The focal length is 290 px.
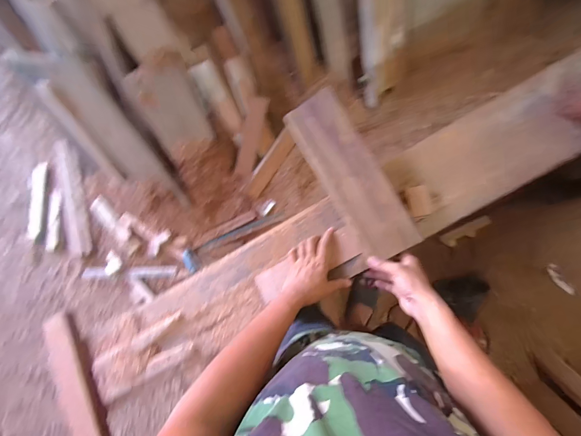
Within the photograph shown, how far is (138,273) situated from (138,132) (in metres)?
0.69

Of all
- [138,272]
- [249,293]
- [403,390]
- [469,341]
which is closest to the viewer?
[403,390]

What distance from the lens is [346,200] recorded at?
2.070 ft

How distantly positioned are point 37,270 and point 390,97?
187.6cm

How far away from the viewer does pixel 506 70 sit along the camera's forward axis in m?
1.15

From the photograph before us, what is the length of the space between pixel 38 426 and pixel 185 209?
1.31 meters

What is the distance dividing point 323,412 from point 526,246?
1.31 m

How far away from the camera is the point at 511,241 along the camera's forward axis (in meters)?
1.19

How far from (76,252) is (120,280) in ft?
0.94

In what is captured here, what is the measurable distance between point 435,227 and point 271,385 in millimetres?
495

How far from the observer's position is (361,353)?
0.34 meters

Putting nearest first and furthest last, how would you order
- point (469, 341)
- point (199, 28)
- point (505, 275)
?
point (469, 341), point (199, 28), point (505, 275)

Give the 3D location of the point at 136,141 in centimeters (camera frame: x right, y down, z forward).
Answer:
(-59.3, -29.2, 110.3)

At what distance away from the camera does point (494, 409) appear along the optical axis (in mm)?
355

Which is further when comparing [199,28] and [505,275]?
[505,275]

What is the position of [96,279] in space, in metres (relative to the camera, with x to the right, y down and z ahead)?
(-0.986, 0.310, 1.458)

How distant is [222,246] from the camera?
135.1 cm

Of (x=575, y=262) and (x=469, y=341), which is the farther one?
(x=575, y=262)

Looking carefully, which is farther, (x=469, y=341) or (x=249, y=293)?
(x=249, y=293)

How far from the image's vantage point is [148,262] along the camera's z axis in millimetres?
1399

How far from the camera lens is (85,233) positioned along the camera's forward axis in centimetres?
147.1

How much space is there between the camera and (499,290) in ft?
3.95

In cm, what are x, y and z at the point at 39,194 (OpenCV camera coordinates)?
(-133.1, -12.3, 152.5)
